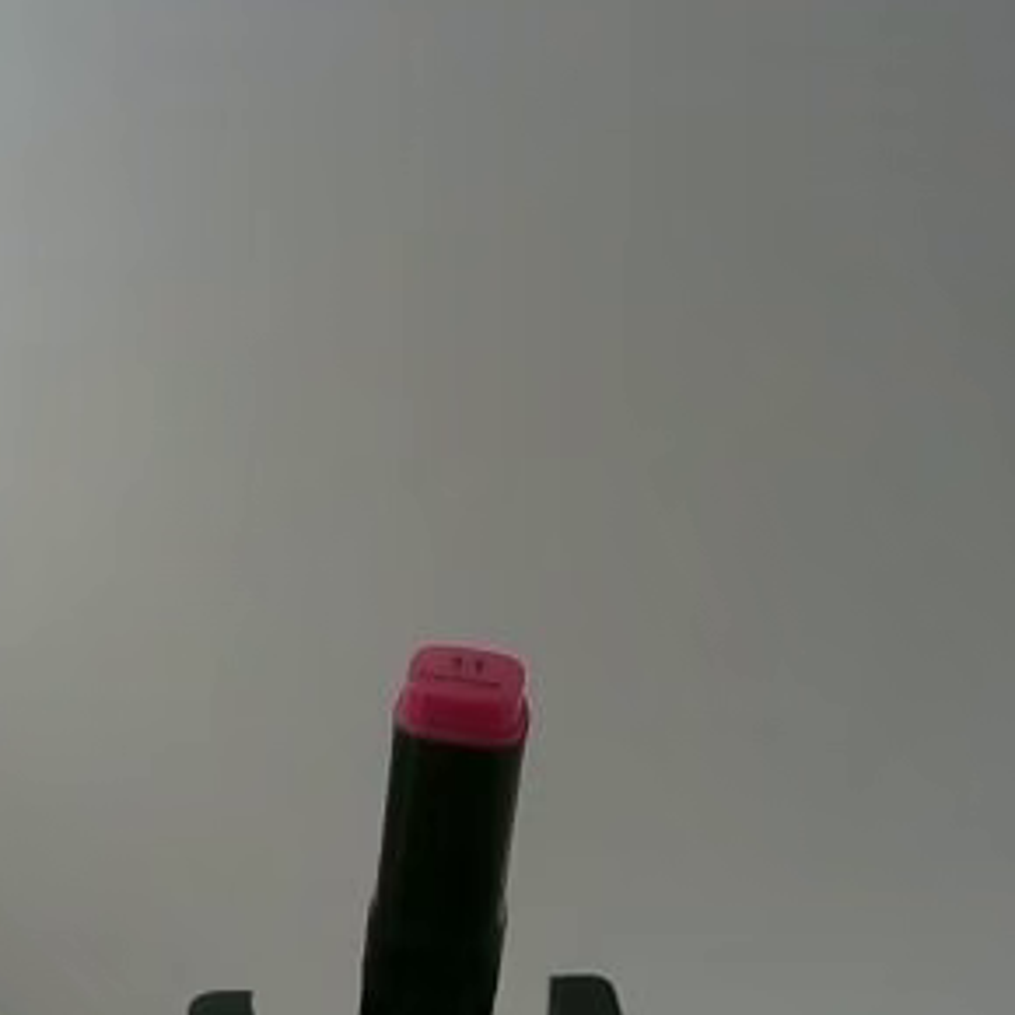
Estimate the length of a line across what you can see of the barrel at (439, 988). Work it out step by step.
Actual size ≈ 1.6 cm
Endpoints: (362, 979), (494, 996)
Apparent size = √((494 − 362)² + (996 − 979)²) = 133 px
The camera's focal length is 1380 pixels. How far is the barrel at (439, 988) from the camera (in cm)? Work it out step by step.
Distance = focal length × actual size / apparent size = 1380 × 1.6 / 133 = 16.6 cm
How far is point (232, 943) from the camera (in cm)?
69.6
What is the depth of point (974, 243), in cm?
30.9
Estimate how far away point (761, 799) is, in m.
0.44
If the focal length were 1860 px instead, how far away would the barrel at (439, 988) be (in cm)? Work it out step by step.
Distance = focal length × actual size / apparent size = 1860 × 1.6 / 133 = 22.4 cm
